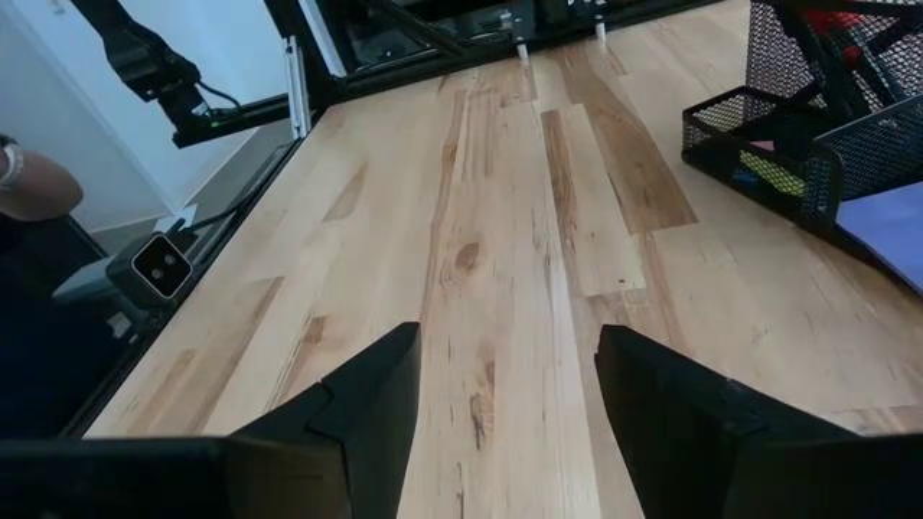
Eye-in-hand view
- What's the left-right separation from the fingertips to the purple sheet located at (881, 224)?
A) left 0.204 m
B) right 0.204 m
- B
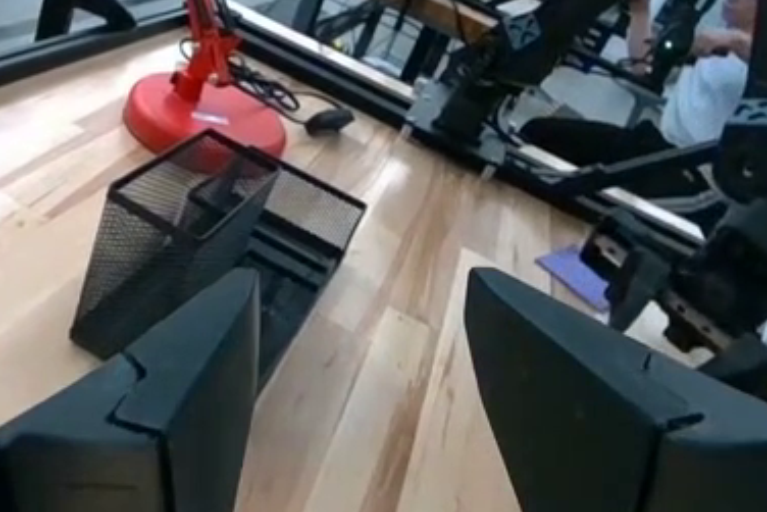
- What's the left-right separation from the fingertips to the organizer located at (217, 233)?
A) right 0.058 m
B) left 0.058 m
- B
